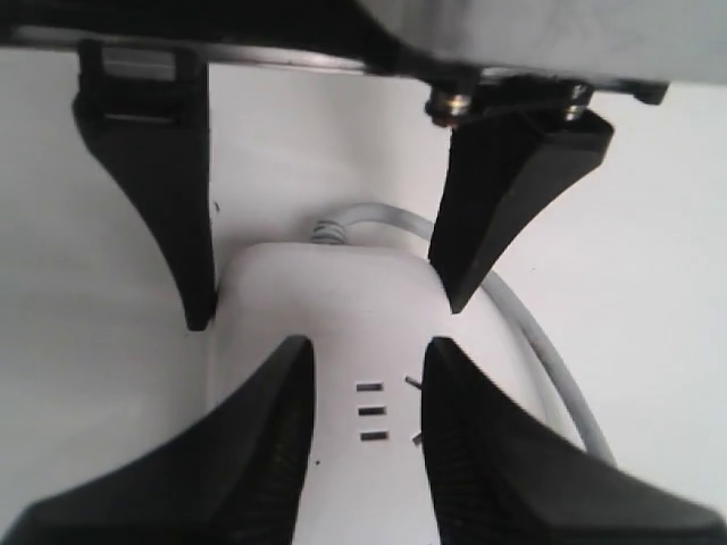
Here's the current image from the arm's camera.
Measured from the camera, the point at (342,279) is 0.165 metres away.
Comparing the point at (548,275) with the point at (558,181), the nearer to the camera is the point at (558,181).
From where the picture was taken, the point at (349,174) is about 0.222 metres away.
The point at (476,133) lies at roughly 0.157 metres from the camera.
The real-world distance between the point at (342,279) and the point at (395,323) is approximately 0.020 metres.
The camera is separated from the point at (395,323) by 0.164 metres.
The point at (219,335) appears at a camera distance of 0.150 metres.
